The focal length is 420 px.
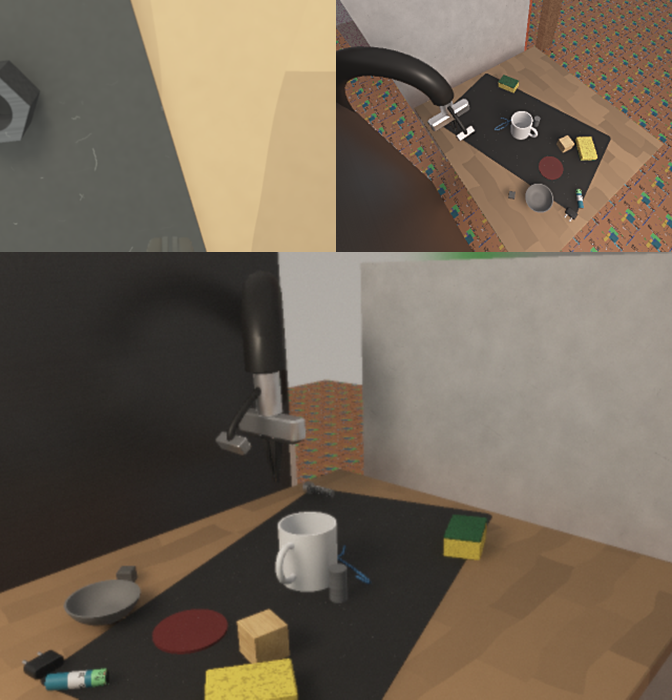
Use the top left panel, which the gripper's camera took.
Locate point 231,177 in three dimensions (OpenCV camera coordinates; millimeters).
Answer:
(28, 22, 182)

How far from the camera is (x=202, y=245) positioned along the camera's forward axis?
19.9cm

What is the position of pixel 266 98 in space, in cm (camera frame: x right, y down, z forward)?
(3.9, -1.1, 16.4)

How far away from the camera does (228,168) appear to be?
18.0cm

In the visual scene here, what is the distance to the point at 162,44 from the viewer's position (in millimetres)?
154

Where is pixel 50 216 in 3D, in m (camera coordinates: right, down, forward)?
(-0.053, 0.041, 0.191)

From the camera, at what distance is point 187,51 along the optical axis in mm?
155

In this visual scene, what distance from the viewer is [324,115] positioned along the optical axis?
0.167m

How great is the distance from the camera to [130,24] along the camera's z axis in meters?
0.149

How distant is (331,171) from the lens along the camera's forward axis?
0.180 metres

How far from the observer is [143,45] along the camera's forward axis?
0.499 feet

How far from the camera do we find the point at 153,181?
181 millimetres
